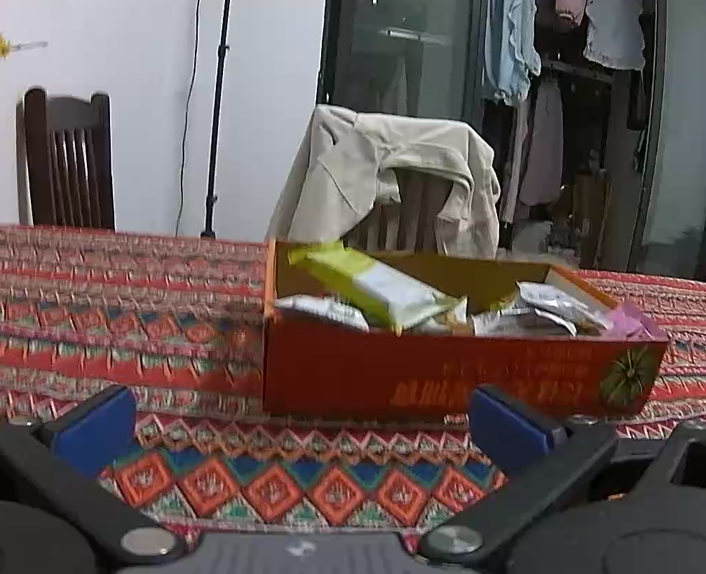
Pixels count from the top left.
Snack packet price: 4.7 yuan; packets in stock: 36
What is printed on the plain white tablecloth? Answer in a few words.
It's not plain white; it's a red patterned cloth

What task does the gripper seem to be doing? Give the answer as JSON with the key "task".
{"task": "picking up or placing packets at an open box"}

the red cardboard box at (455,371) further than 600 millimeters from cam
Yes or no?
no

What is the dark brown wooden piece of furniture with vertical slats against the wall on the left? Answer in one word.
Chair

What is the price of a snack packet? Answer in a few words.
4.7 yuan

